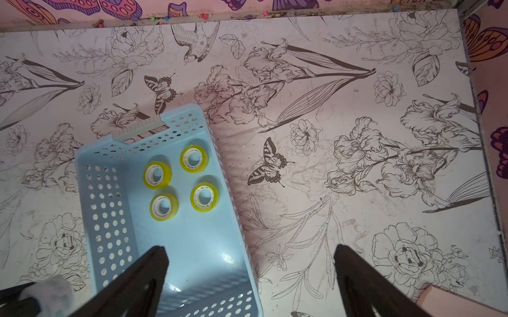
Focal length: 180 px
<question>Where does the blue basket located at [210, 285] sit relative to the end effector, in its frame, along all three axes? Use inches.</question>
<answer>2.7 left, then 9.2 down, then 4.6 forward</answer>
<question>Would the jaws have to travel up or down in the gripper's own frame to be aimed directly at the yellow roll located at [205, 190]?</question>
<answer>down</answer>
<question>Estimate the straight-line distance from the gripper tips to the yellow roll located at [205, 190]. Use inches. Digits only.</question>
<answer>10.0</answer>
